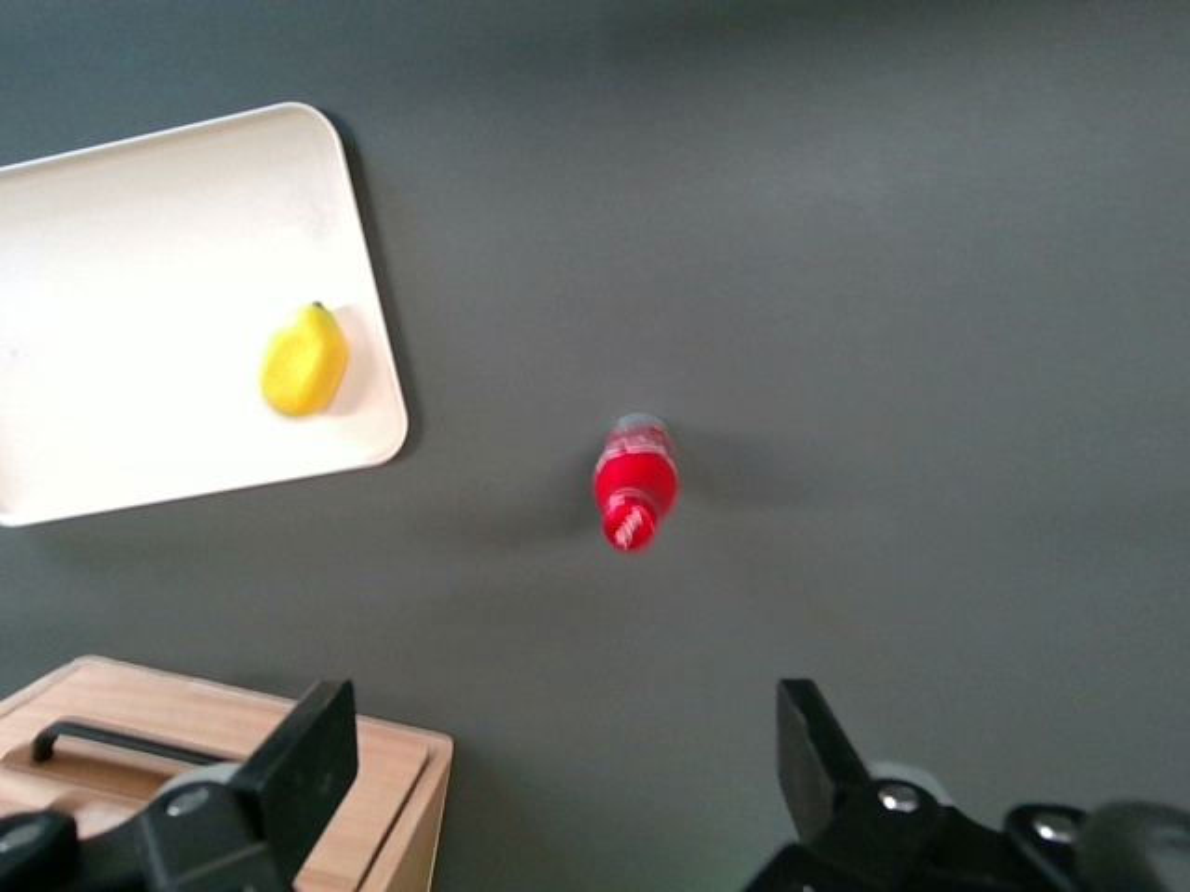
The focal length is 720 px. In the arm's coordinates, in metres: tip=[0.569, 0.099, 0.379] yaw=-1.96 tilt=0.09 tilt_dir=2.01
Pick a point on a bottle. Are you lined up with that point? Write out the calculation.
Bottle: pixel (634, 469)
Spot straight below the gripper: (623, 422)
Offset right in the picture: about 0.010 m
Offset up in the picture: about -0.011 m
Picture right, in the arm's axes = (cos(yaw), sin(yaw)) = (cos(-1.96), sin(-1.96)) = (-0.379, -0.925)
Picture up, in the arm's axes = (-sin(yaw), cos(yaw)) = (0.925, -0.379)
Move = offset right * picture right + offset up * picture up = 0.010 * (-0.379, -0.925) + (-0.011) * (0.925, -0.379) = (-0.014, -0.005) m
Target = tip + move = (0.569, 0.099) + (-0.014, -0.005) = (0.555, 0.094) m
Length of the move = sqrt((-0.014)^2 + (-0.005)^2) = 0.015 m
Lined up (within 0.02 m)? 0.015 < 0.02, so yes
